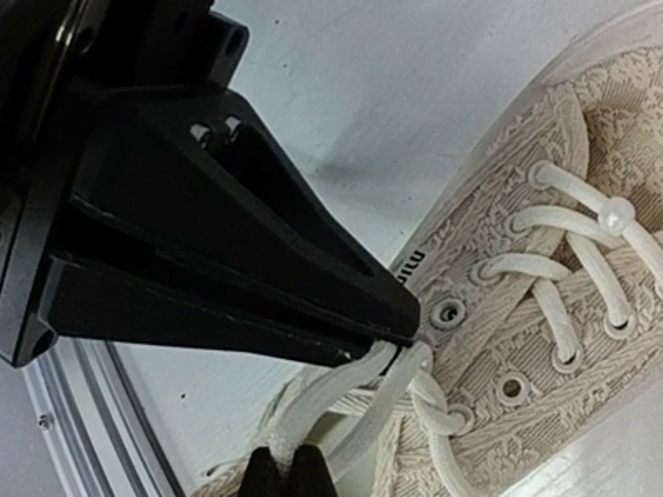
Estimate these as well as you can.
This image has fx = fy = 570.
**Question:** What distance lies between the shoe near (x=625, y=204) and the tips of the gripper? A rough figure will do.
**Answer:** 95 millimetres

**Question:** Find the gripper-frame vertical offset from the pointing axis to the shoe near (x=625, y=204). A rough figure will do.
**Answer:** up: 27 millimetres

